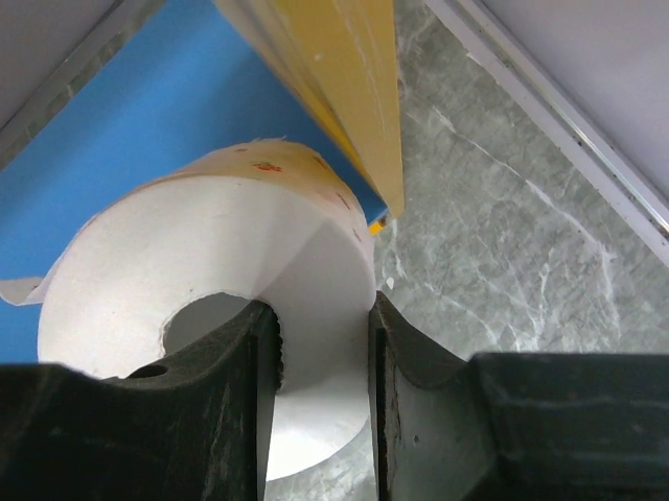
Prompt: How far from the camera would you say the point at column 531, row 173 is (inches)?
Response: Roughly 14.6 in.

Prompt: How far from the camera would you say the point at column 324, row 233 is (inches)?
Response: Roughly 4.6 in.

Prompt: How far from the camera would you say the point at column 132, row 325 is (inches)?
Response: Roughly 4.7 in.

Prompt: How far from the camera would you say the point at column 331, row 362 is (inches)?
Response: Roughly 5.1 in.

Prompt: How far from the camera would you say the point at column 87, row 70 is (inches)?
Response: Roughly 17.3 in.

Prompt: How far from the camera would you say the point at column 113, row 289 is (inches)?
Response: Roughly 4.6 in.

